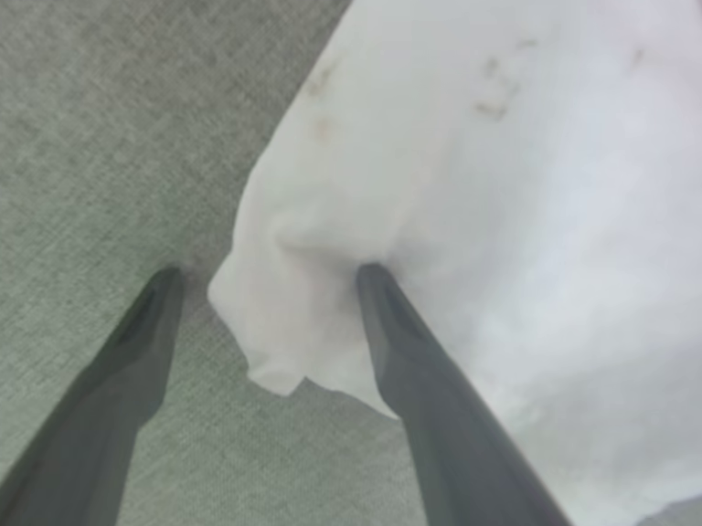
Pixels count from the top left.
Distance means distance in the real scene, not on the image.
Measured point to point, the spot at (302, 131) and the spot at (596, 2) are 0.054 m apart.
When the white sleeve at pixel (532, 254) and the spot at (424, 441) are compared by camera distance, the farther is the white sleeve at pixel (532, 254).
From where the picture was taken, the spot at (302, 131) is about 0.081 m away.
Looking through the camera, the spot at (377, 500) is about 0.130 m away.
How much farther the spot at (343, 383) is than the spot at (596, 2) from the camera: 0.031 m.
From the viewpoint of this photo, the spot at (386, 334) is 0.087 m away.
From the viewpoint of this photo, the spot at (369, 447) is 0.120 m away.
